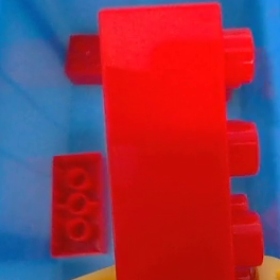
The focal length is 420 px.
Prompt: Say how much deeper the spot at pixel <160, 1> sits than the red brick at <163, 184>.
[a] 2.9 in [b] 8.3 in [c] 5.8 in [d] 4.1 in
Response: b

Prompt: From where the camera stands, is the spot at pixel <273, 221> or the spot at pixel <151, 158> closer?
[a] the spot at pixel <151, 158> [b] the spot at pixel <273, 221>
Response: a

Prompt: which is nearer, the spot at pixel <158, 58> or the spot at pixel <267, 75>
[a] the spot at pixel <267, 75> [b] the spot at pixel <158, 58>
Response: b

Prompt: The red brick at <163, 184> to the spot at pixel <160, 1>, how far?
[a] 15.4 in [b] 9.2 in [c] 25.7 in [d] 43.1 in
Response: b

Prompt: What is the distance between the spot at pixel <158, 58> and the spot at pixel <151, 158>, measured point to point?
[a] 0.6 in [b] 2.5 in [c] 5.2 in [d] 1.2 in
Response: a

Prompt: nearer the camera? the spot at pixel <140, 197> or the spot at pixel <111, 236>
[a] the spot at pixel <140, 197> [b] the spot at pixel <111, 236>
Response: a

